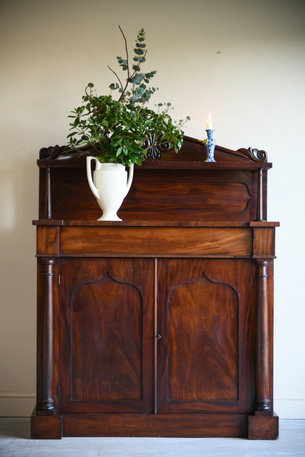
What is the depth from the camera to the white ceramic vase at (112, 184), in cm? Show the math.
Edges: (109, 162), (109, 220)
Real size across the line of sight ~ 29.5 cm
Size in pixels = 220 - 162 = 58 px
Focal length ~ 430 px
Distance = focal length * real size / size in pixels = 430 * 29.5 / 58 = 218.7 cm
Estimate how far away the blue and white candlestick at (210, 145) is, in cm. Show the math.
Edges: (209, 129), (210, 162)
Real size across the line of sight ~ 18.3 cm
Size in pixels = sqrt((210 - 209)**2 + (162 - 129)**2) = 33 px
Distance = focal length * real size / size in pixels = 430 * 18.3 / 33 = 238.5 cm
